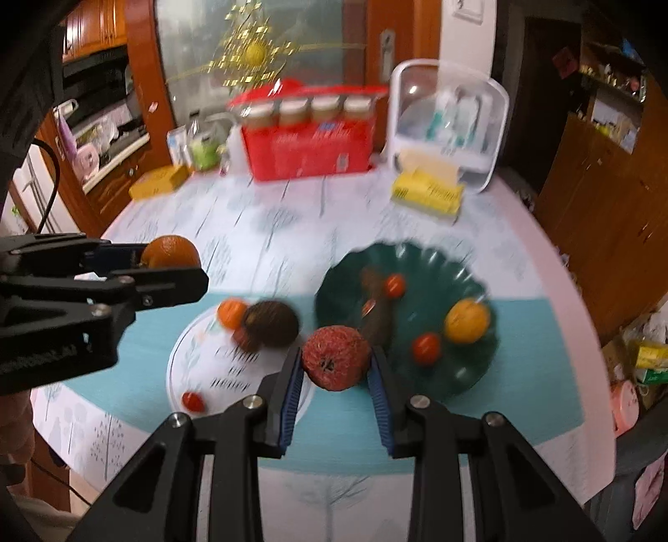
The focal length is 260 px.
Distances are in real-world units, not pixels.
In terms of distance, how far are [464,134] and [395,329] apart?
45.9 cm

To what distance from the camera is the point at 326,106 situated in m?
0.417

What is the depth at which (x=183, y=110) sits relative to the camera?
0.541 metres

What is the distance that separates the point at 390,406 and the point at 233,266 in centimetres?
36.3

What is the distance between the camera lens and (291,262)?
38.6cm

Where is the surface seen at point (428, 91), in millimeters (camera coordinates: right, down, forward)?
(214, -449, 429)

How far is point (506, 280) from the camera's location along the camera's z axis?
354 mm

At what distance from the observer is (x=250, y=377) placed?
0.275m

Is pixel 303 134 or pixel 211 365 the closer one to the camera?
pixel 211 365

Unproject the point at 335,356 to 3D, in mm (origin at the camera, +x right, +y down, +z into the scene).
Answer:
(0, 30, 106)

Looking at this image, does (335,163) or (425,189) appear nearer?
(425,189)

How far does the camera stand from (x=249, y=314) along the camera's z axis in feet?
0.828

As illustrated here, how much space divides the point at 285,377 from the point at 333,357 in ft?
0.074

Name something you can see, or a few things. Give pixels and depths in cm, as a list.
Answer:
- yellow pack (428, 194): 42.1 cm
- wrinkled red fruit (336, 357): 10.6 cm
- brown banana (376, 321): 27.4 cm
- avocado (272, 323): 25.5 cm
- dark green plate (476, 371): 24.4 cm
- cherry tomato (193, 401): 23.3 cm

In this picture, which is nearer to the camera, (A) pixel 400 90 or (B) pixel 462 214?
(A) pixel 400 90

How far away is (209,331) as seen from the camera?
31.2 centimetres

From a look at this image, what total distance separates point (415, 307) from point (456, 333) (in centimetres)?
7.1

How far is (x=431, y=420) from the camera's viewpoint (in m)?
0.069
